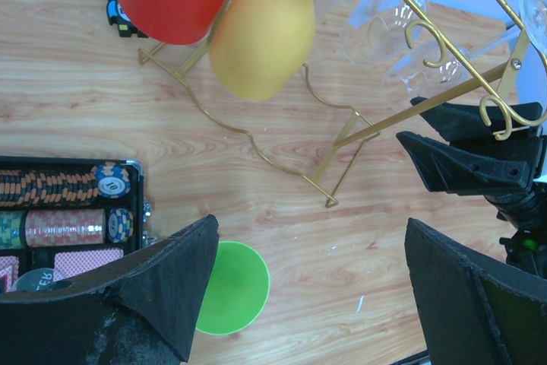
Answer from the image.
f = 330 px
**Question:** If the poker chip case at [68, 207] were picked up and set down at the green cup, which way would it have moved across the image: left or right?
**Answer:** Right

**Question:** Moving forward 300 mm, would the gripper's fingertips go farther than the gold rack at [502, 72]? Answer yes or no.
**Answer:** Yes

**Question:** So in this shot, is the gold rack at [502, 72] right or left of the poker chip case at [68, 207]?
**Answer:** Right

**Question:** If the robot picked up the green cup and carried it over to the poker chip case at [68, 207], would it move up or down in the image?
**Answer:** Up

**Question:** Does the green cup need to move down or up in the image so that it reaches the gold rack at [502, 72]?
**Answer:** Up

